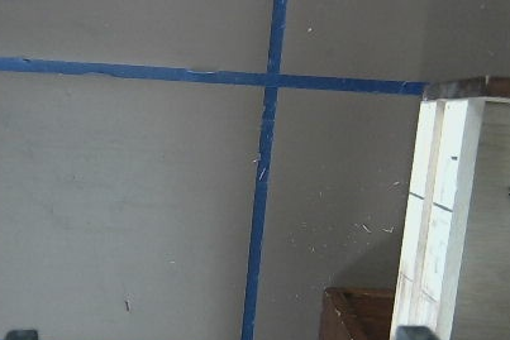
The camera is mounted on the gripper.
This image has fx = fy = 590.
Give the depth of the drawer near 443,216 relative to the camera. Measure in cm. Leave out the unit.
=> 30.3
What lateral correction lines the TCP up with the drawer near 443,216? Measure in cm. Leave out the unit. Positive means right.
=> 12.3
